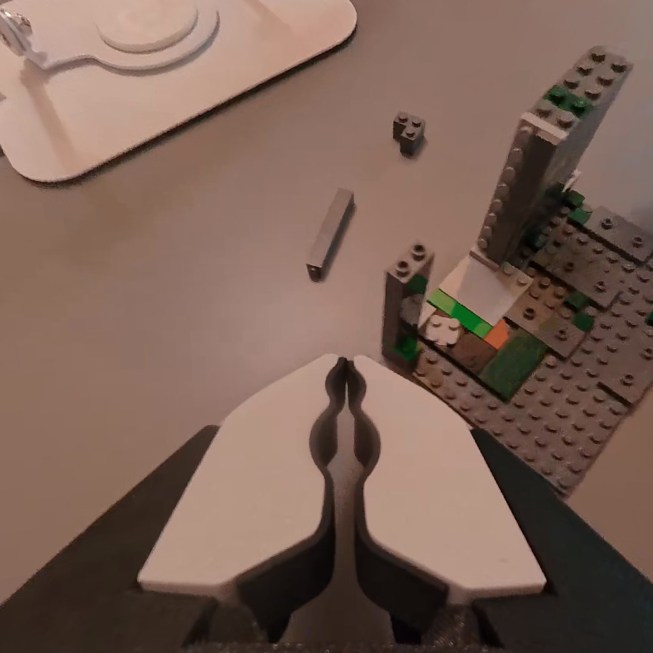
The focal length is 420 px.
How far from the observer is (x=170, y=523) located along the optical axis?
69 millimetres

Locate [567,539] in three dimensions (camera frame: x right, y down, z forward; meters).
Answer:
(0.041, 0.036, 0.064)

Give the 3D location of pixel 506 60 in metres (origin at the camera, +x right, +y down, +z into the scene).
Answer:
(0.110, -0.154, 0.277)

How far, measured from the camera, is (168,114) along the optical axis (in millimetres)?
271

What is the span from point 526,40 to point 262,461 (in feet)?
1.026

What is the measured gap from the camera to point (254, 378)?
19.4 cm

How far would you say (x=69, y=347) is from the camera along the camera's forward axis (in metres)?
0.210

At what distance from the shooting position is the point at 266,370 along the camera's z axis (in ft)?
0.640

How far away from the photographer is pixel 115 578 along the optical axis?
60mm

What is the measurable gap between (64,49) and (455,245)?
27.0 cm

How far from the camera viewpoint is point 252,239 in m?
0.230

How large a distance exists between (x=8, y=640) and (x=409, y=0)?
37.0 centimetres

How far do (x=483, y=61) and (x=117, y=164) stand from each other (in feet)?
0.731

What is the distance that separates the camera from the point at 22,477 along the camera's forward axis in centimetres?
18.1

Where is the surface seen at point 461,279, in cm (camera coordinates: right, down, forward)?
(6.4, -1.9, 20.1)

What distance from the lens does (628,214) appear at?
0.217 metres
